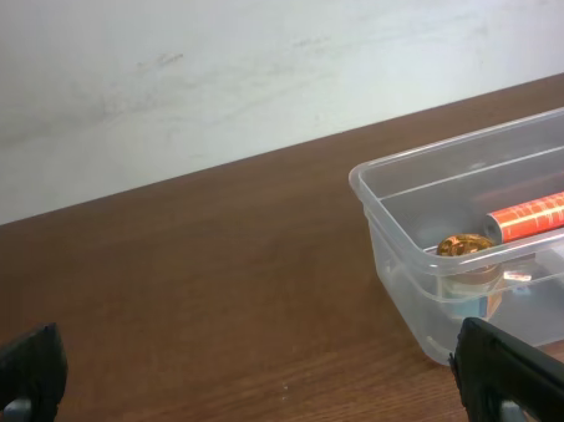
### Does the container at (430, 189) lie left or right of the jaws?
Right, as far as I can tell.

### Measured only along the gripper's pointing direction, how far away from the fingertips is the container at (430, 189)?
That'd be 0.230 m.

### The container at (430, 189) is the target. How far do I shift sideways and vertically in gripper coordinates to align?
It's 0.136 m right and 0.066 m down in the gripper's frame.

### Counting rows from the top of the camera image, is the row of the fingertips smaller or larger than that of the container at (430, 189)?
The row number is larger for the fingertips.

